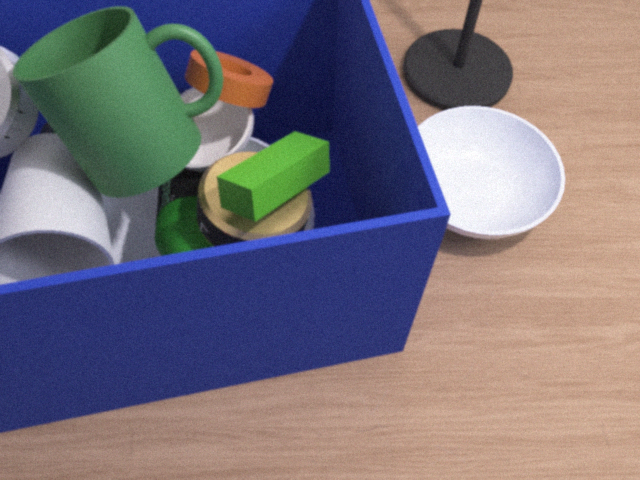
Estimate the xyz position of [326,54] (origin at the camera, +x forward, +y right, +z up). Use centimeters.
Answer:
(59.0, 0.6, 17.1)

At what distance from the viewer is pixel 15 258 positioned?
1.516 feet

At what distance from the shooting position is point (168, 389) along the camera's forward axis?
518mm

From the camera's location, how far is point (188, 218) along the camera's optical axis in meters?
0.493

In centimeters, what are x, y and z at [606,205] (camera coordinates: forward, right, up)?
(64.4, 28.8, 3.5)

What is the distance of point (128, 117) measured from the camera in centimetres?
40.6

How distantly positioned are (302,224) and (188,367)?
14.0 centimetres

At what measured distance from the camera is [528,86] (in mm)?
726

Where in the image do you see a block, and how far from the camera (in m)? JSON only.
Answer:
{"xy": [273, 175], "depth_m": 0.433}

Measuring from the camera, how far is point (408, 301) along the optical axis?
1.539 feet

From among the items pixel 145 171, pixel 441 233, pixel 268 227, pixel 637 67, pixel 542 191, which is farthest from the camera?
pixel 637 67

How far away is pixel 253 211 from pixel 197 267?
7.8cm

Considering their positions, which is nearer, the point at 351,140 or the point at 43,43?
the point at 43,43

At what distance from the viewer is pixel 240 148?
1.671ft

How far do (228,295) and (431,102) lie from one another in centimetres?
39.7

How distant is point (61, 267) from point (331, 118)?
31.5 cm

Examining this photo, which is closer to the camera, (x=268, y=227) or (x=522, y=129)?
(x=268, y=227)

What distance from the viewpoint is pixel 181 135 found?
439 millimetres
